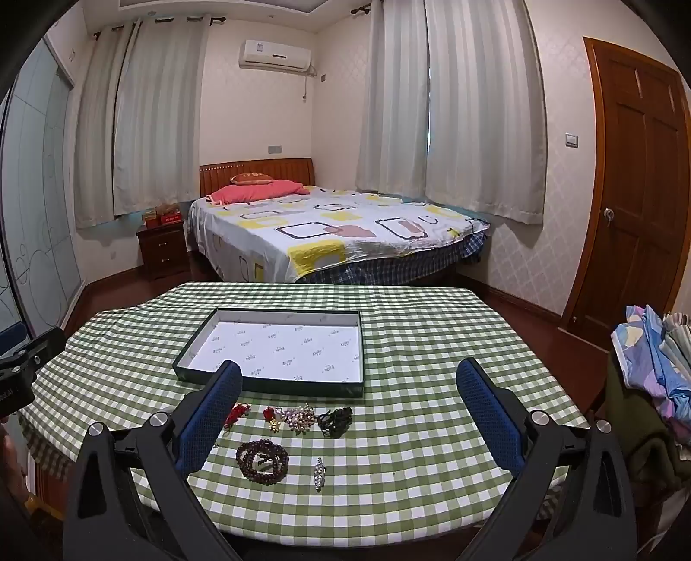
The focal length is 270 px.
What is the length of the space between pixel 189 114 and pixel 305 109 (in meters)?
1.45

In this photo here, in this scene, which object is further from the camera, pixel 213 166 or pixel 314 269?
pixel 213 166

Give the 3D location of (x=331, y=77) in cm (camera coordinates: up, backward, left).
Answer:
(245.3, -233.5, 20.8)

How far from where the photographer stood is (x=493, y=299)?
1761 mm

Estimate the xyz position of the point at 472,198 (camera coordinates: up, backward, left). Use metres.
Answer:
(0.619, -1.592, -0.838)

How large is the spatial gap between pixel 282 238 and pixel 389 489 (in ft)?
2.85

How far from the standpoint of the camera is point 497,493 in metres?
0.22

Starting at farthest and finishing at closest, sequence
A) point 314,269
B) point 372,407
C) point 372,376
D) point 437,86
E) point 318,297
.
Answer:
point 437,86 → point 314,269 → point 318,297 → point 372,376 → point 372,407

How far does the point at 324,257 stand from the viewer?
35.10 inches

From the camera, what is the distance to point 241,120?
2288 millimetres

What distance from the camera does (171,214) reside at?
192.1 centimetres

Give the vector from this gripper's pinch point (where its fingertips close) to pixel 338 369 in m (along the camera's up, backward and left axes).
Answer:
(-0.104, -0.319, 0.020)

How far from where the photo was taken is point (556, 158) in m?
1.11

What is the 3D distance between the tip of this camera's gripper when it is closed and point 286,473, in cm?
24.9

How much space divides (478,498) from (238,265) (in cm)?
125.3

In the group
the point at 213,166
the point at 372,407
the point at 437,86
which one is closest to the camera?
the point at 372,407

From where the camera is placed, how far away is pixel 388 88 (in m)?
1.76

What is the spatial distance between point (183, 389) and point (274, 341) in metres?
0.21

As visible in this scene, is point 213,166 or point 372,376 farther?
point 213,166

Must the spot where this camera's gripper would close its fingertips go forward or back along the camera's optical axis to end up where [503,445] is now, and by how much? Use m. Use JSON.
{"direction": "back", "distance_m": 0.062}

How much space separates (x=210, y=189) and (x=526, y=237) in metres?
2.80

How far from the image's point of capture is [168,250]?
1962mm

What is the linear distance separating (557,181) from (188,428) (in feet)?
6.19

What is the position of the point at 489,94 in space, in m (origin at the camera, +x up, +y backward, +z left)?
(1.308, -1.232, -0.944)

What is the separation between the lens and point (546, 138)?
1.11m

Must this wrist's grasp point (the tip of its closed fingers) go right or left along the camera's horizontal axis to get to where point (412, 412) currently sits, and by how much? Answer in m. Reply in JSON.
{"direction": "right", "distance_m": 0.093}

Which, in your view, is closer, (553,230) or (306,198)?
(553,230)
